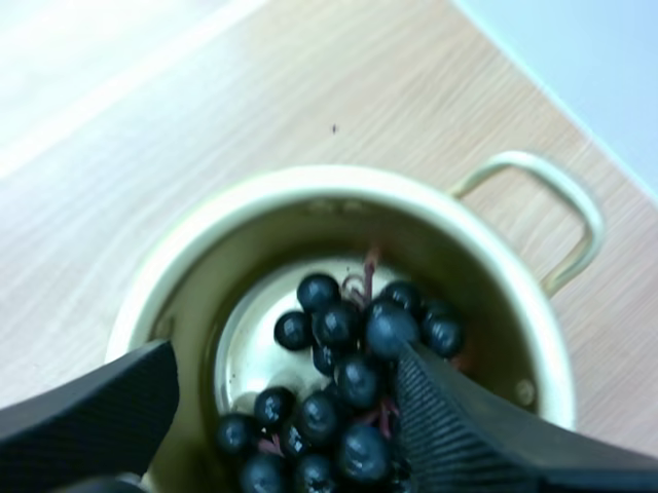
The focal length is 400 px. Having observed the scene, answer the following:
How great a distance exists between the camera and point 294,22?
25.2 cm

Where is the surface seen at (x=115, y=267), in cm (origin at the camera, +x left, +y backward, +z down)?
(11.9, -21.8, 0.9)

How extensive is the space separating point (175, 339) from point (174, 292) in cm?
2.7

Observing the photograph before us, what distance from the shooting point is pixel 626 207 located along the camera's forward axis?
225 millimetres

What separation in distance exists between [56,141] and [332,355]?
0.207 metres

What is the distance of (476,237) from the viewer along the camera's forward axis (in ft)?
0.479

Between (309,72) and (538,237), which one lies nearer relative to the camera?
(538,237)

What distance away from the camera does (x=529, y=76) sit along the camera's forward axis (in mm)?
243

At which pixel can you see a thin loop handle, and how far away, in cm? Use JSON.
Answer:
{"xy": [565, 205], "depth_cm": 22.6}

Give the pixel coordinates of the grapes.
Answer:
(344, 385)

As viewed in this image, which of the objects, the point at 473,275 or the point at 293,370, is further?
the point at 293,370

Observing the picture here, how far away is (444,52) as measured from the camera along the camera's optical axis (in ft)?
0.809

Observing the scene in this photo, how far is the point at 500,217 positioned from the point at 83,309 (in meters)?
0.235

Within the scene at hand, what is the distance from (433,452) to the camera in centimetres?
8.7

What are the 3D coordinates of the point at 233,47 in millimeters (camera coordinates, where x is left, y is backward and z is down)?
(61, -247, -127)

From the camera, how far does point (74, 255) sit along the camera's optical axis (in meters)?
0.219

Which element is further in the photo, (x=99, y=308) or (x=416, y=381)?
(x=99, y=308)

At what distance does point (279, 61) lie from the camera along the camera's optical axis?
0.806 ft

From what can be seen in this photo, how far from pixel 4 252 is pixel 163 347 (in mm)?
177
